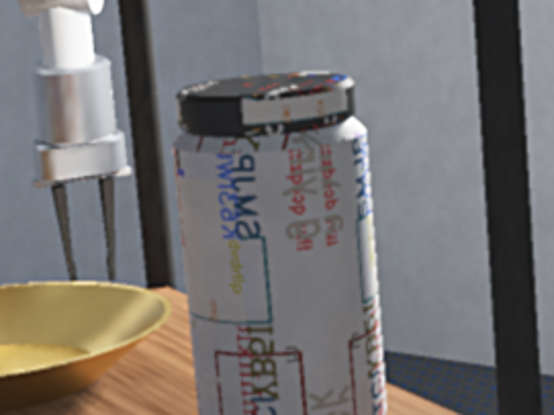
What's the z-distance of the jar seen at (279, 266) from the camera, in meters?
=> 0.601 m
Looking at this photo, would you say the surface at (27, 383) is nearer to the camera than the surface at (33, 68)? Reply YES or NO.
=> YES
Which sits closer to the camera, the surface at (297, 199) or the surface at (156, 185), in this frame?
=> the surface at (297, 199)
